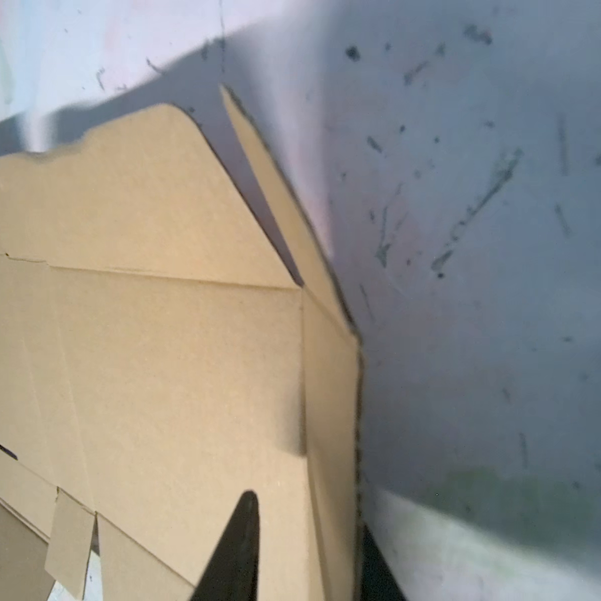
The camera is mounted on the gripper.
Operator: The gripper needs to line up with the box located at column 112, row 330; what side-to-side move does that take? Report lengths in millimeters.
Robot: Left 75 mm
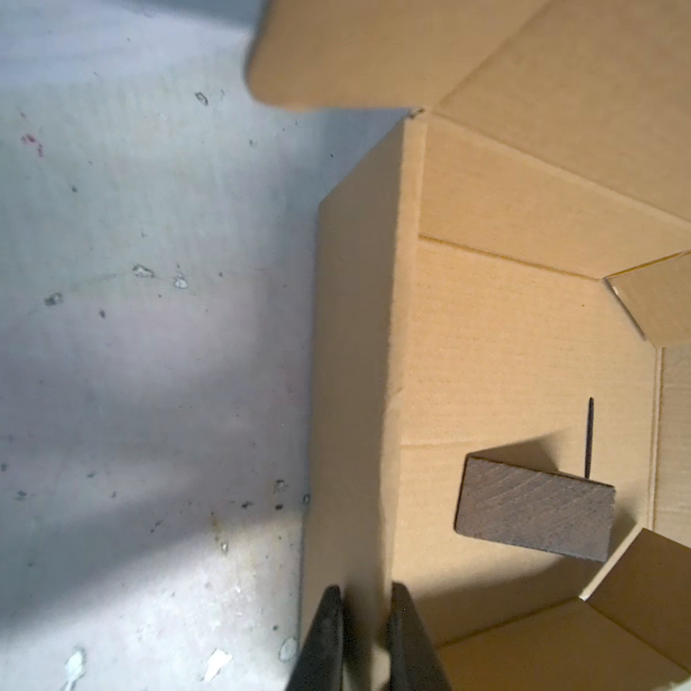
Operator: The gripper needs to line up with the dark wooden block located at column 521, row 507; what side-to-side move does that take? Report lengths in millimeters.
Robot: Right 66 mm
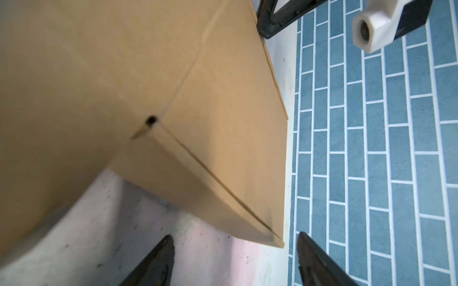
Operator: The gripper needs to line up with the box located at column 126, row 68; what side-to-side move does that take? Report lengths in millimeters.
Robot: Left 30 mm
